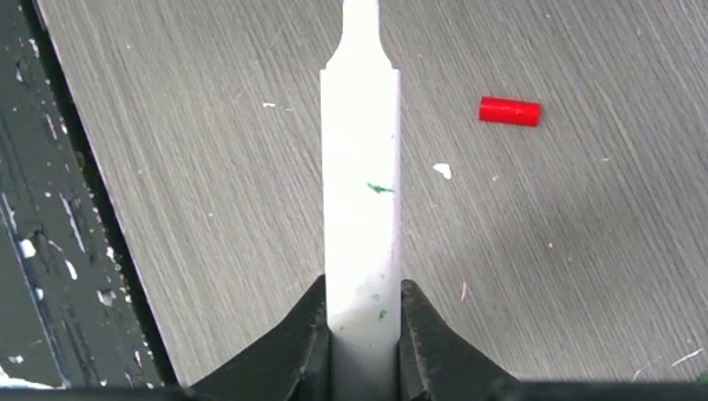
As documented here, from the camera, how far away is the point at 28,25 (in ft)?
1.264

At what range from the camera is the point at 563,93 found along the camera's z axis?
305 millimetres

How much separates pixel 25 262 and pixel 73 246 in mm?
35

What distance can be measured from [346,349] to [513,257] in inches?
8.77

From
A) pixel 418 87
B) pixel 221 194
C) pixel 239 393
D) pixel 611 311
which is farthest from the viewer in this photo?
pixel 221 194

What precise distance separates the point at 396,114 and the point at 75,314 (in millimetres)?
336

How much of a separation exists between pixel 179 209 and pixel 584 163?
0.228 m

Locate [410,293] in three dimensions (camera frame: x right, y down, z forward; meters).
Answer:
(0.013, 0.021, 0.132)

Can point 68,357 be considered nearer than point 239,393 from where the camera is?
No

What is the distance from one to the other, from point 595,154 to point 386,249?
0.774 feet

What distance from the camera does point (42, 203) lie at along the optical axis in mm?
377

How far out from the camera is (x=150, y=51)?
0.364 meters

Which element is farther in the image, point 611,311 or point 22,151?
point 22,151

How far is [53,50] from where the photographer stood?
0.389 metres

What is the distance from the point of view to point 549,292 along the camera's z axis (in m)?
0.303

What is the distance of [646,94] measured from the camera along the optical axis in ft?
0.967

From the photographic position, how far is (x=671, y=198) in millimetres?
290

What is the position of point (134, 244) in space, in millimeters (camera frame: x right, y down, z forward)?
(-131, 26, 362)

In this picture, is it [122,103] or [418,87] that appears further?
[122,103]

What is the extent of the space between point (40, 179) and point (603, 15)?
1.117 ft

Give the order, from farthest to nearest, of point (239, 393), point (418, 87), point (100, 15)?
point (100, 15) → point (418, 87) → point (239, 393)

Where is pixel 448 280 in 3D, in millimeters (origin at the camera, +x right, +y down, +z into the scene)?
(51, 42, 315)

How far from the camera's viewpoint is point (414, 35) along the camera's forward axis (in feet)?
1.066
